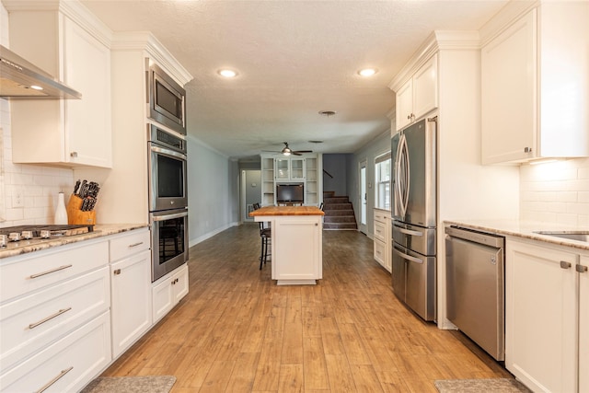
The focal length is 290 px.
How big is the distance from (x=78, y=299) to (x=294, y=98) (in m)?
3.23

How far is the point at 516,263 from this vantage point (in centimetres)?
169

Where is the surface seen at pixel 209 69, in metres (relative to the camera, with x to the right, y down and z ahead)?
(-0.88, -1.31, 2.98)

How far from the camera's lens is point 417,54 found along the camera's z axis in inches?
105

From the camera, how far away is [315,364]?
1.94m

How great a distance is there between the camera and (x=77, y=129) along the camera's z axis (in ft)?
6.61

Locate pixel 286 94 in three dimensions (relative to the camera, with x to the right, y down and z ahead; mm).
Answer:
(-101, -1321, 3742)

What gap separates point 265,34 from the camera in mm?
2346

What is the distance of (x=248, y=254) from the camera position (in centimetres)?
555

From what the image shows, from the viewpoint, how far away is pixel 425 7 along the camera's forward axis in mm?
2035

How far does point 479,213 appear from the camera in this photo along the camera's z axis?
2418 mm

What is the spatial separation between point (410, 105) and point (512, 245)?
1739mm

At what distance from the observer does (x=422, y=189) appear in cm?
251

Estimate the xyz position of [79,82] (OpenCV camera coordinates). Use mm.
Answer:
(-1505, -799, 2027)

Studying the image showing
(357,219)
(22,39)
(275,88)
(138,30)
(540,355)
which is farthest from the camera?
(357,219)

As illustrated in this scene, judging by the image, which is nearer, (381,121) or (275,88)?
(275,88)

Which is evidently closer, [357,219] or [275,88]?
[275,88]

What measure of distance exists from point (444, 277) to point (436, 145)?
3.62 ft

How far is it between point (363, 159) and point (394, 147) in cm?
511

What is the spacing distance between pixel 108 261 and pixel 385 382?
1869mm

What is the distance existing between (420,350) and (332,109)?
11.2 feet

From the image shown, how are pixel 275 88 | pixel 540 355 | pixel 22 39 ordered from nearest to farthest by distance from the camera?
pixel 540 355 < pixel 22 39 < pixel 275 88

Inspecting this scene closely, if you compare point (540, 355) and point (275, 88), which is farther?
point (275, 88)
